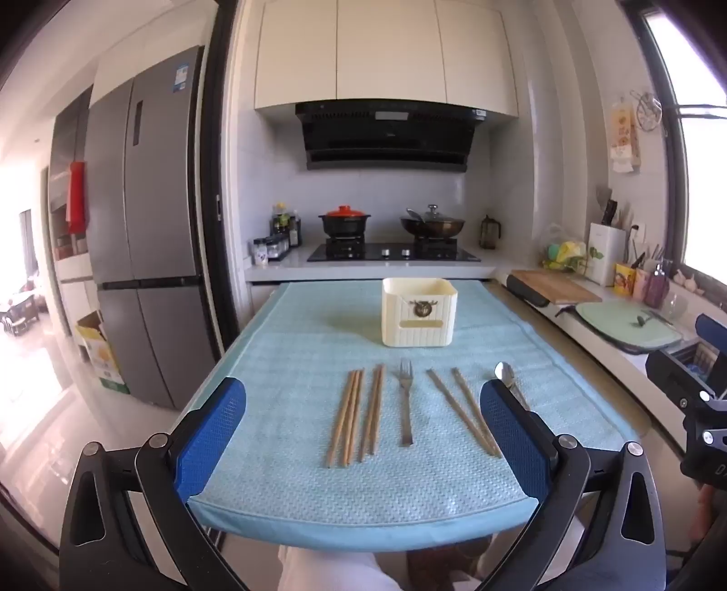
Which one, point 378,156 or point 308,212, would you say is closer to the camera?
point 378,156

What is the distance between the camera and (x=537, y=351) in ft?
1.856

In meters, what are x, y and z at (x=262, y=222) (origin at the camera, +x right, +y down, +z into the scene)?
(-0.483, -0.387, 1.284)

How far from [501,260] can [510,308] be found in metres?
0.453

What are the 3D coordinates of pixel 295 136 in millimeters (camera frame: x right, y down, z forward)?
(-378, -949, 1385)

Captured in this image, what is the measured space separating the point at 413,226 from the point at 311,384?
93.9 centimetres

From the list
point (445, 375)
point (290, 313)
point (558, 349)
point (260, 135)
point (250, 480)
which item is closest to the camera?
point (250, 480)

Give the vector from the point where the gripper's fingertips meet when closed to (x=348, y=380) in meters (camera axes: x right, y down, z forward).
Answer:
(-0.023, 0.112, 0.376)

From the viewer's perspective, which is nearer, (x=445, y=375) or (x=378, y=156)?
(x=445, y=375)

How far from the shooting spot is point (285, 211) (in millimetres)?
1460

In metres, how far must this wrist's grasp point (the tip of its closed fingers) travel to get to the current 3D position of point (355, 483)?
0.252

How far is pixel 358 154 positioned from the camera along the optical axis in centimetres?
133.8

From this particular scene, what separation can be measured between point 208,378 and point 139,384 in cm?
132.1

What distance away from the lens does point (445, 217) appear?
4.077 feet

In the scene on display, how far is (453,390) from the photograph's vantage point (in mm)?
468

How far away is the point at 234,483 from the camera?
280 millimetres

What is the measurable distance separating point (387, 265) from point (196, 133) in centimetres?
93.1

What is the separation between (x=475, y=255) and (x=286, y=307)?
933 millimetres

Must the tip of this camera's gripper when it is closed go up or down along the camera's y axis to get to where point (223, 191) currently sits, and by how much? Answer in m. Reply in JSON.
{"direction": "up", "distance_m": 0.437}

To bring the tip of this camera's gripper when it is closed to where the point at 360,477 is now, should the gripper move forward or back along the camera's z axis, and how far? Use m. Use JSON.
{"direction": "forward", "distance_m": 0.174}

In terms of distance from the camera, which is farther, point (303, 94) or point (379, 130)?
point (379, 130)

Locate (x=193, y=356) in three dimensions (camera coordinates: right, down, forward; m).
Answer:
(-0.791, 0.259, 1.141)

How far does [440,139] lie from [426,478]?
57.41 inches

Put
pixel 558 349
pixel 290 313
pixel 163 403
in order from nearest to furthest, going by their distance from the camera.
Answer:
pixel 558 349 → pixel 290 313 → pixel 163 403

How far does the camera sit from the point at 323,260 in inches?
45.64

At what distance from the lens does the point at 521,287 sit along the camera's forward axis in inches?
33.20

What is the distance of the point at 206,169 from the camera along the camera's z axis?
844 millimetres
